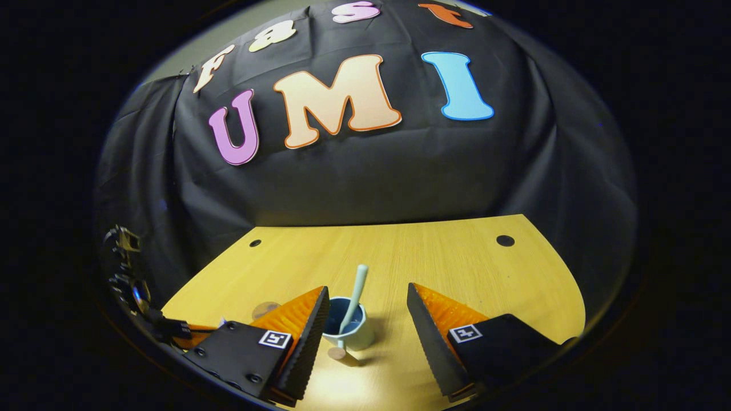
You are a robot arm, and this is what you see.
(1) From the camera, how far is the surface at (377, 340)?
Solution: 228 millimeters or so.
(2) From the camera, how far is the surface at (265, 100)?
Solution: 430 millimeters or so.
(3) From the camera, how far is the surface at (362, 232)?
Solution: 592 millimeters or so.
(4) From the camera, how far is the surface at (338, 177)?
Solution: 564 millimeters or so.
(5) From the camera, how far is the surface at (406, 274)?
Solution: 371 millimeters or so.
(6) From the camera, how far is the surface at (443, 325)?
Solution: 80 millimeters or so.
